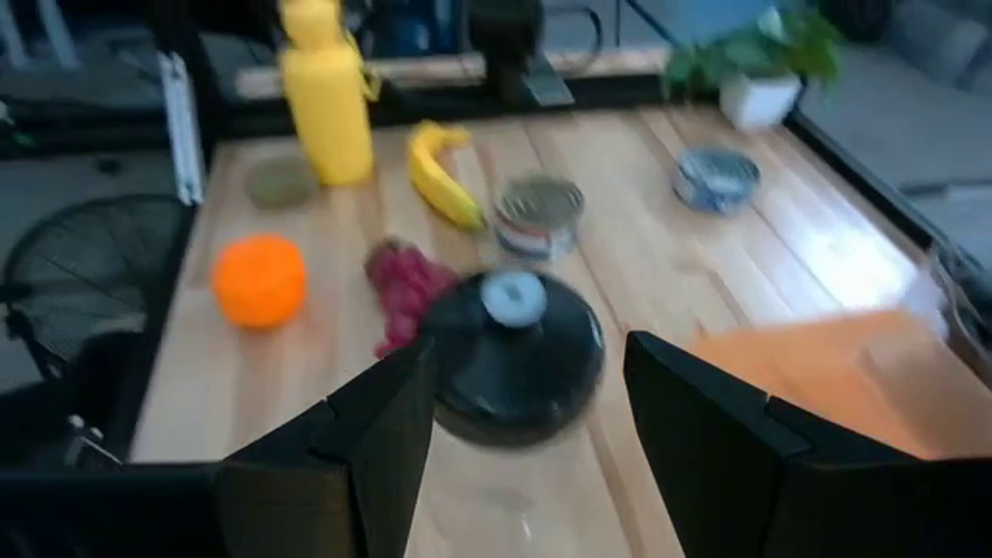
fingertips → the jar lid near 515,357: 5 cm
